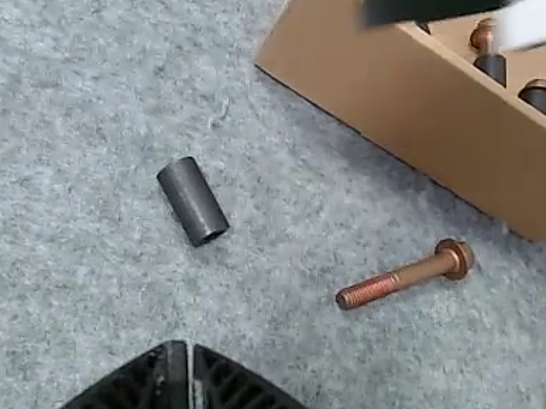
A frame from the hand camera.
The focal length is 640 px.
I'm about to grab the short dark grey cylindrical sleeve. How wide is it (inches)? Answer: 0.6 inches
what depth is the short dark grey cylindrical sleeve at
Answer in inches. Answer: 10.0 inches
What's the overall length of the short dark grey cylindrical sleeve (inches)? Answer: 1.4 inches
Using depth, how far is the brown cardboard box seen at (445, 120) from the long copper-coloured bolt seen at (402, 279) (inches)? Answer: 2.8 inches
